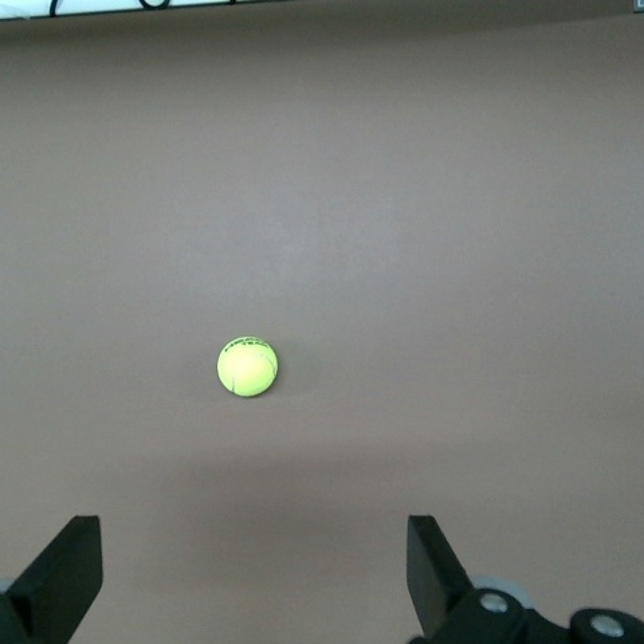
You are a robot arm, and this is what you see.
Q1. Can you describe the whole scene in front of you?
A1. A bright yellow-green tennis ball sits alone on a plain greyish-brown surface. My two black gripper fingers reach in from the bottom corners, and a bright strip with dark cable-like shapes shows at the top left.

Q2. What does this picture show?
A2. It shows a tennis ball on a plain greyish surface, seen from above a pair of black gripper fingers.

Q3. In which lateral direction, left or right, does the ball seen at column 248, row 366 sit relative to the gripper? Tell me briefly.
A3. I'd say left.

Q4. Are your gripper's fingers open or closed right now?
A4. They are open, with a wide gap between them.

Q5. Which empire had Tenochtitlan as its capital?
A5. The Aztec Empire

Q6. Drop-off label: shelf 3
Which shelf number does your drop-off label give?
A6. The label gives shelf 3.

